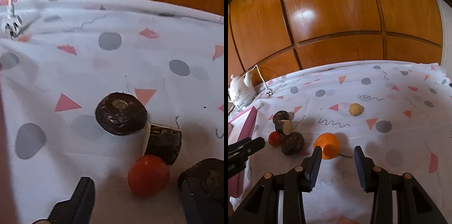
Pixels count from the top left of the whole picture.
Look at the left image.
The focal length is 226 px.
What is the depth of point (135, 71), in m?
0.269
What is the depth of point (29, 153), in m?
0.156
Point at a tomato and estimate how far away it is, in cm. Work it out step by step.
Pixel: (147, 175)
Edge pixels: (132, 193), (163, 161)
Apparent size = √((163 - 132)² + (193 - 161)²) = 45 px
Real size ≈ 3.2 cm
Distance = focal length · real size / apparent size = 226 · 3.2 / 45 = 16.1 cm
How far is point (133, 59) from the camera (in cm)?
28.5
